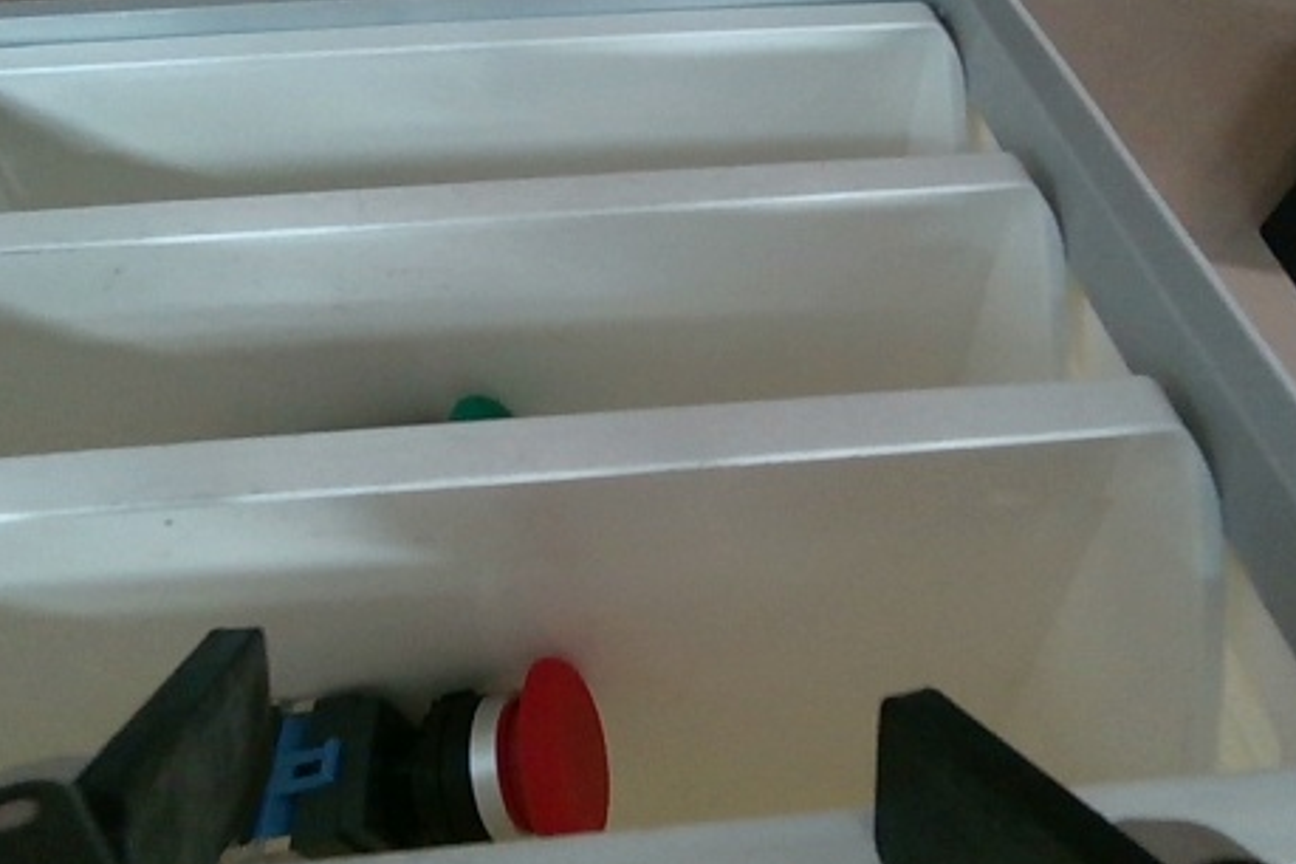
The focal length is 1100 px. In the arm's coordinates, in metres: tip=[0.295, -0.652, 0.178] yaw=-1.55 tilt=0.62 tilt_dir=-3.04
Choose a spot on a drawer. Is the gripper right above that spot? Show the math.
Drawer: pixel (597, 526)
Going straight down, the gripper lands at: (586, 536)
Offset right in the image ≈ 0.002 m
Offset up in the image ≈ 0.004 m
Image right, in the arm's axes = (cos(yaw), sin(yaw)) = (cos(-1.55), sin(-1.55)) = (0.021, -1.000)
Image up, in the arm's axes = (-sin(yaw), cos(yaw)) = (1.000, 0.021)
Move = offset right × image right + offset up × image up = 0.002 × (0.021, -1.000) + 0.004 × (1.000, 0.021) = (0.004, -0.002) m
Target = tip + move = (0.295, -0.652) + (0.004, -0.002) = (0.299, -0.654) m
Length of the move = √(0.004² + (-0.002)²) = 0.004 m
Lined up (within 0.02 m)? 0.004 < 0.02, so yes
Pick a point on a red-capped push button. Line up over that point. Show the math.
Red-capped push button: pixel (467, 760)
Going straight down, the gripper lands at: (586, 536)
Offset right in the image ≈ -0.025 m
Offset up in the image ≈ -0.050 m
Image right, in the arm's axes = (cos(yaw), sin(yaw)) = (cos(-1.55), sin(-1.55)) = (0.021, -1.000)
Image up, in the arm's axes = (-sin(yaw), cos(yaw)) = (1.000, 0.021)
Move = offset right × image right + offset up × image up = -0.025 × (0.021, -1.000) + (-0.050) × (1.000, 0.021) = (-0.051, 0.024) m
Target = tip + move = (0.295, -0.652) + (-0.051, 0.024) = (0.244, -0.628) m
Length of the move = √((-0.051)² + 0.024²) = 0.056 m
Lined up already (within 0.02 m)? 0.056 ≥ 0.02, so no
